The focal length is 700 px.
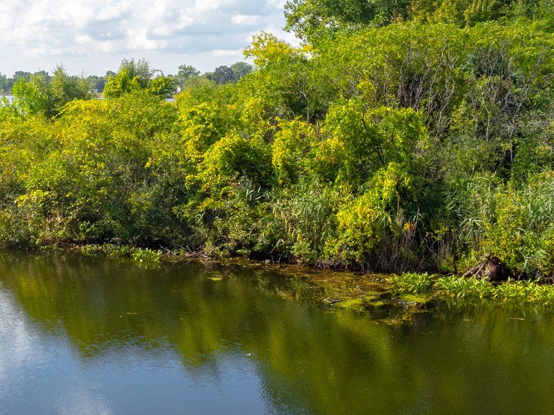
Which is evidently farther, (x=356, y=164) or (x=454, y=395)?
(x=356, y=164)

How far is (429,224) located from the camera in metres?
14.3

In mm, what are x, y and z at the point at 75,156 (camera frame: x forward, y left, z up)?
(16322, 4884, 1225)

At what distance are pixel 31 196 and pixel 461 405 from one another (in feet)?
36.7

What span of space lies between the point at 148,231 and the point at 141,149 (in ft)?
6.48

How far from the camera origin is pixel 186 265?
1514 centimetres

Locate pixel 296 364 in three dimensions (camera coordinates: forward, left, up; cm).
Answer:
(985, -21, -211)

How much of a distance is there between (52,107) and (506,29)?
18384 millimetres

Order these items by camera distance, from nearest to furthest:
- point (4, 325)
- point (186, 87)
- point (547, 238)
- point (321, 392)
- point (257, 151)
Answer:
point (321, 392) < point (4, 325) < point (547, 238) < point (257, 151) < point (186, 87)

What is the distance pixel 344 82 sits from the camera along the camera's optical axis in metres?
16.5

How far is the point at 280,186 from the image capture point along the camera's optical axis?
15.3m

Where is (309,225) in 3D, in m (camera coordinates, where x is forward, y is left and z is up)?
(14.38, -0.57, -0.33)

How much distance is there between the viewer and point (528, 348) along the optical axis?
1075cm

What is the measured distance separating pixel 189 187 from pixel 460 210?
5722mm

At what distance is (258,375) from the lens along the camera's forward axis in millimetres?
9439

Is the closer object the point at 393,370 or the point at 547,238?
the point at 393,370

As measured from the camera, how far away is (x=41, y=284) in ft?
44.3

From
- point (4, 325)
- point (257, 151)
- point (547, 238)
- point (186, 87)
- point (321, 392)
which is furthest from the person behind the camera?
point (186, 87)

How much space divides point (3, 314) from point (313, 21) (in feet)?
70.4

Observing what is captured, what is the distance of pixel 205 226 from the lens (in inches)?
621

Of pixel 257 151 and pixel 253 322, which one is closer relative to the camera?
pixel 253 322

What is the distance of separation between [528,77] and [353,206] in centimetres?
527

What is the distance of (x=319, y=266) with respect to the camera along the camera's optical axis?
14.7m
